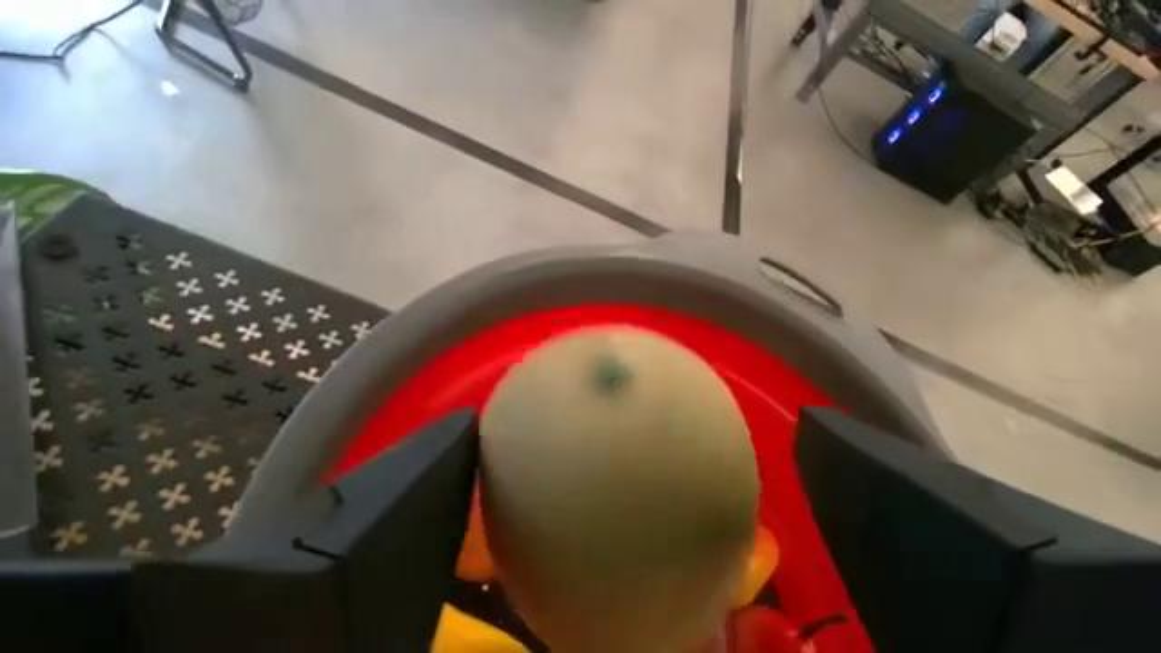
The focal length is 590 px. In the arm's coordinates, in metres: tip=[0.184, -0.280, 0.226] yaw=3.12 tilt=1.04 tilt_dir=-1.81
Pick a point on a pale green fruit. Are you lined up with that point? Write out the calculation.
Pale green fruit: at (617, 474)
Where the gripper would land, going straight down: (648, 425)
Error right in the picture ≈ -0.013 m
Error up in the picture ≈ -0.017 m
Picture right, in the arm's axes = (cos(yaw), sin(yaw)) = (cos(3.12), sin(3.12)) = (-1.000, 0.022)
Picture up, in the arm's axes = (-sin(yaw), cos(yaw)) = (-0.022, -1.000)
Move = error right × picture right + error up × picture up = -0.013 × (-1.000, 0.022) + (-0.017) × (-0.022, -1.000) = (0.013, 0.017) m
Goal = tip + move = (0.184, -0.280) + (0.013, 0.017) = (0.197, -0.263) m
Length of the move = √(0.013² + 0.017²) = 0.021 m
Lined up (within 0.02 m)? 0.021 ≥ 0.02, so no
